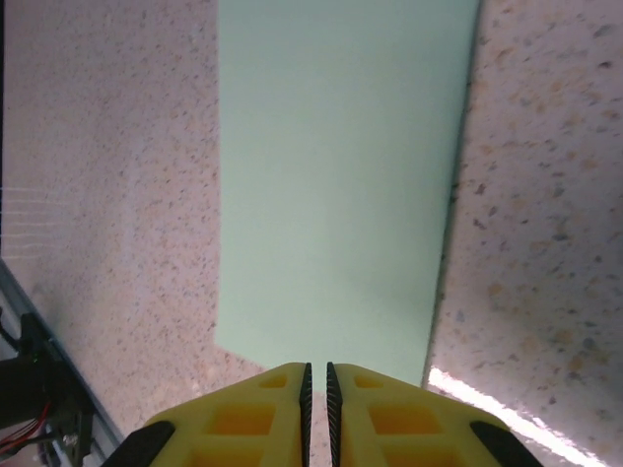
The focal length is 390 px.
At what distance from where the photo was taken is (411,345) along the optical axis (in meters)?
0.129

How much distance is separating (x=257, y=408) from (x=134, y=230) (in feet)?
0.746

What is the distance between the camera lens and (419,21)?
123 mm

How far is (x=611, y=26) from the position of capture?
0.092 m

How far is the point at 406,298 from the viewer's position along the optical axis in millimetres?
129

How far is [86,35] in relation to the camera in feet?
1.027

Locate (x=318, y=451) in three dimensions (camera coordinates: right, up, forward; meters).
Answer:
(0.003, -0.091, 0.158)

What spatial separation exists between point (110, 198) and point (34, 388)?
0.713ft

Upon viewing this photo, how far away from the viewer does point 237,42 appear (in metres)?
0.185

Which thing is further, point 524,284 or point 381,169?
point 381,169

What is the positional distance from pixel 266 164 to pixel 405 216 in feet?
0.239

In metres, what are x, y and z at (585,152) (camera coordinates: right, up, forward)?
(0.068, 0.020, 0.095)

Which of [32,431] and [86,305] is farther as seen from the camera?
[32,431]

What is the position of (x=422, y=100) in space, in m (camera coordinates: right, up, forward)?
(0.036, 0.042, 0.124)

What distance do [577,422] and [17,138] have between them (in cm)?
59.8

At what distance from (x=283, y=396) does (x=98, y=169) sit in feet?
0.974

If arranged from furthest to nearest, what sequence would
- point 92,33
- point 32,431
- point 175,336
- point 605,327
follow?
point 32,431
point 92,33
point 175,336
point 605,327

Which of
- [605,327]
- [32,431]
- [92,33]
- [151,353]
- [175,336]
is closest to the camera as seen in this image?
[605,327]

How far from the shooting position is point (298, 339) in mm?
164

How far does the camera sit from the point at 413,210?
0.127 metres

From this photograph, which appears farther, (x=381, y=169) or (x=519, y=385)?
(x=381, y=169)

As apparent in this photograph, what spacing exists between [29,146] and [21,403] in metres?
0.276

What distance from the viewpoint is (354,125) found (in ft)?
0.464
